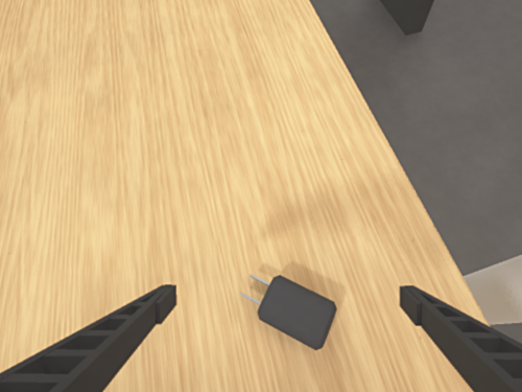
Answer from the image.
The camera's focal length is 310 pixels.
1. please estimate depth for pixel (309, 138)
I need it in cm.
26.2 cm.
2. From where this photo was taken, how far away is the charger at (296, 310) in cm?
18.7 cm.
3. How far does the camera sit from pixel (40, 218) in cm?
25.8 cm.
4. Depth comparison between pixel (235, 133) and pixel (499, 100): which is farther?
Pixel (499, 100).
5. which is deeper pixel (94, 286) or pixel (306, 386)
Pixel (94, 286).
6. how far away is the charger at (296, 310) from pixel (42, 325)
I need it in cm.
17.2 cm.
